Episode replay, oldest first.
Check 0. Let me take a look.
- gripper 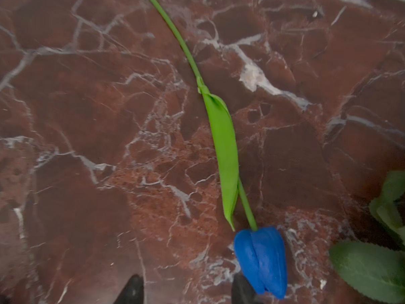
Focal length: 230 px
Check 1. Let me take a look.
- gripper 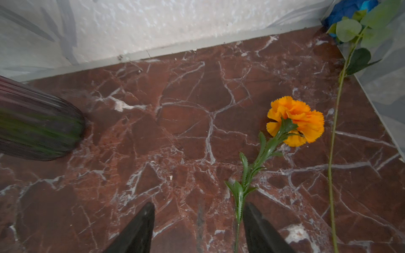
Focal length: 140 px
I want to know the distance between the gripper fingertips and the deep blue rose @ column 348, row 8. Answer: Around 400 millimeters.
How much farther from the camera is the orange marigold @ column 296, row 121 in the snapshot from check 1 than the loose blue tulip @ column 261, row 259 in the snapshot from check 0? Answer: 46 millimeters.
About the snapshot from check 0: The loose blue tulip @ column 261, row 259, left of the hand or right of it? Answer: Right.
